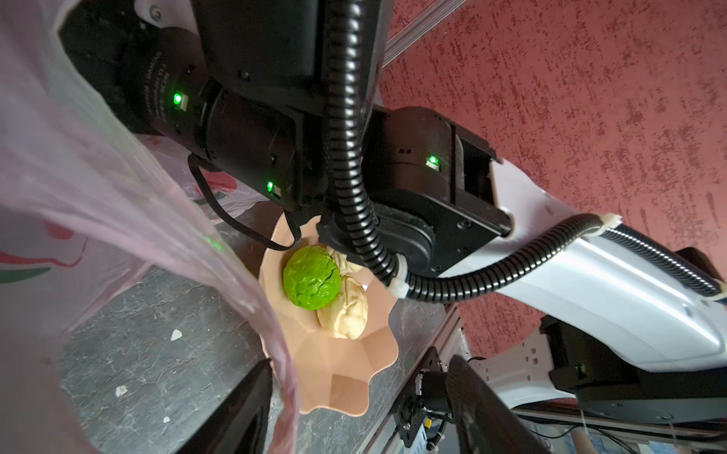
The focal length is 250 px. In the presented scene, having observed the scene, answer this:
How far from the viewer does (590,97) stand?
1.780 ft

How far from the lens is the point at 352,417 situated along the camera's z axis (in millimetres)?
372

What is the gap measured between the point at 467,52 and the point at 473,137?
2.175 feet

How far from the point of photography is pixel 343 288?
34.5cm

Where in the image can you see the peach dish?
[345, 385]

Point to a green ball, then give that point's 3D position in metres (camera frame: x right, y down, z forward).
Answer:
(311,277), at (-0.057, 0.057, 0.297)

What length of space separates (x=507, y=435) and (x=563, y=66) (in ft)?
2.45

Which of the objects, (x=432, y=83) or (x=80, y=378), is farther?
(x=432, y=83)

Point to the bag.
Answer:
(78,177)

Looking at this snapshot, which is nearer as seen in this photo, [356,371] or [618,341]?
[618,341]

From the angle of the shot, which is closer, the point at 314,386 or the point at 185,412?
the point at 185,412

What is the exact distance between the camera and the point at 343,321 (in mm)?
327

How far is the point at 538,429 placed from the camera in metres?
0.66

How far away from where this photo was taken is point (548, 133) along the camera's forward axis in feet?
1.94

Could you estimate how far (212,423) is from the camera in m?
0.07

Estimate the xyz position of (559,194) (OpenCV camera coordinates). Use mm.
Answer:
(465, -67, 596)

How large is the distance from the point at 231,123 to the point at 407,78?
0.75 m

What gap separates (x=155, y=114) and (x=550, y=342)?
0.38 meters

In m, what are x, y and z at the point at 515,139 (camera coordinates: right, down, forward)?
(0.381, -0.199, 0.630)

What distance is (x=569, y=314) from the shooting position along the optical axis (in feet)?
0.49
